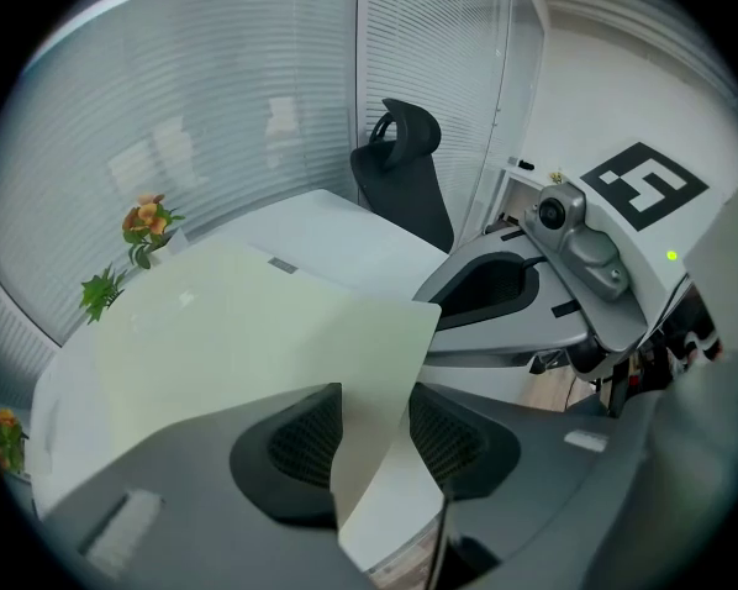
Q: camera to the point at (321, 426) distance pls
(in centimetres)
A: ~7.5 centimeters
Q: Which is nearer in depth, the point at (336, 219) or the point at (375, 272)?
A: The point at (375, 272)
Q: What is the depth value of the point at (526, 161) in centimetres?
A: ~104.9 centimeters
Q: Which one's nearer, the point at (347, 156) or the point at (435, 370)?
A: The point at (435, 370)
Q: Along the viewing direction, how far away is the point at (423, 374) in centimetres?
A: ~16.9 centimeters
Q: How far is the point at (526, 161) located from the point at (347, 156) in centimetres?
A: ~167.2 centimeters
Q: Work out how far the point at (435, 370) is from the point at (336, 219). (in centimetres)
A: ~32.5 centimeters
